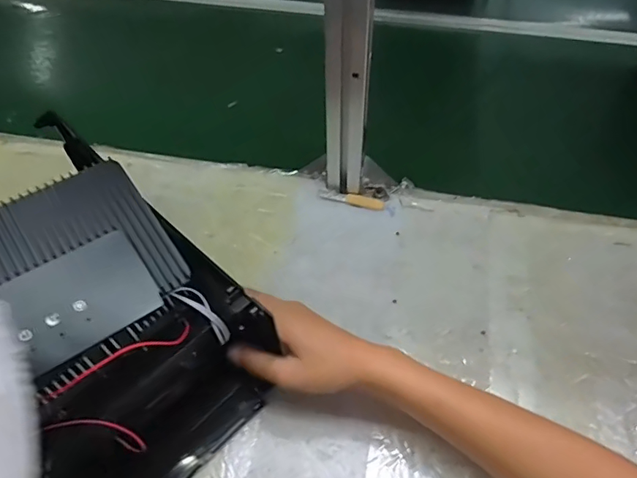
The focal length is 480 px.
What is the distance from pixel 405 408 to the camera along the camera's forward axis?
15.43 inches

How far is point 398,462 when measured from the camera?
42.1cm

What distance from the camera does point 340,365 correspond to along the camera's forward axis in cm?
39.6

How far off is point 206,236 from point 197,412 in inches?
8.13

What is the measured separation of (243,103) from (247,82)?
37 millimetres

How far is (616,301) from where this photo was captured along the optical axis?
0.502m

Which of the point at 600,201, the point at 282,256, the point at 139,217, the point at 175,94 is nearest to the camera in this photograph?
the point at 139,217

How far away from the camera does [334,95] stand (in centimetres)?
48.1

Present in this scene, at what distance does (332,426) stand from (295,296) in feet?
0.466

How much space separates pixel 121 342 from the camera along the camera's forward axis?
37.7 centimetres

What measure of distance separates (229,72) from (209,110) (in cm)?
7.6

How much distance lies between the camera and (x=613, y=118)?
77.7 centimetres

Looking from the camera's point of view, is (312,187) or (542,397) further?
(312,187)

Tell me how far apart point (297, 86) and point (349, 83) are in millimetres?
396

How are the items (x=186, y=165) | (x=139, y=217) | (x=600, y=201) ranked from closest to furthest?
(x=139, y=217)
(x=186, y=165)
(x=600, y=201)

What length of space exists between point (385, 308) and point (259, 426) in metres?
0.172

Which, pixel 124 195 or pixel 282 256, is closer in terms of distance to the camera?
pixel 124 195

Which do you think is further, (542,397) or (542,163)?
(542,163)

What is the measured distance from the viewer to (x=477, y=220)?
577mm

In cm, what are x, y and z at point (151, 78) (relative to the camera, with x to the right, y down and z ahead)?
(-29.1, -28.1, 85.2)

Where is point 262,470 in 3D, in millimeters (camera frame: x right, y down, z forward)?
(-48, 200, 421)

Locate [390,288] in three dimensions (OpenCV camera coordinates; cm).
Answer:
(7.9, 5.4, 52.6)

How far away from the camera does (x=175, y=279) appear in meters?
0.369
